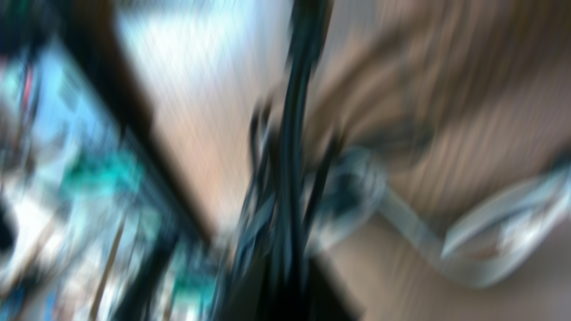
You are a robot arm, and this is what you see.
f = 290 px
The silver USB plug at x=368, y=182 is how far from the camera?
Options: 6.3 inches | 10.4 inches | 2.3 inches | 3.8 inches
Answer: 6.3 inches
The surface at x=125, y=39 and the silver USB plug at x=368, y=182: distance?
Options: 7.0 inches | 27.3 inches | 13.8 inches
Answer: 7.0 inches
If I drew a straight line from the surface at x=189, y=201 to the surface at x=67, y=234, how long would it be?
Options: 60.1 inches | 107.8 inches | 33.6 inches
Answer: 107.8 inches
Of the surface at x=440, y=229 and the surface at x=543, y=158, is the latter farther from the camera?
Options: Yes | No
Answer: No
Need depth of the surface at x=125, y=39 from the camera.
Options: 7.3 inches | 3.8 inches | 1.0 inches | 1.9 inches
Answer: 7.3 inches
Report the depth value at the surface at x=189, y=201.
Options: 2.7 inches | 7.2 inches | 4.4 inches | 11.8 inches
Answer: 11.8 inches
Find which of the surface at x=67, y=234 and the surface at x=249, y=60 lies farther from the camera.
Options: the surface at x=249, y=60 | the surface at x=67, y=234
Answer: the surface at x=67, y=234
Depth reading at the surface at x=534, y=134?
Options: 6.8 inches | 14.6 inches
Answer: 6.8 inches
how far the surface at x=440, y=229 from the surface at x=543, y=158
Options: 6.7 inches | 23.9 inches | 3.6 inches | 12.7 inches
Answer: 3.6 inches
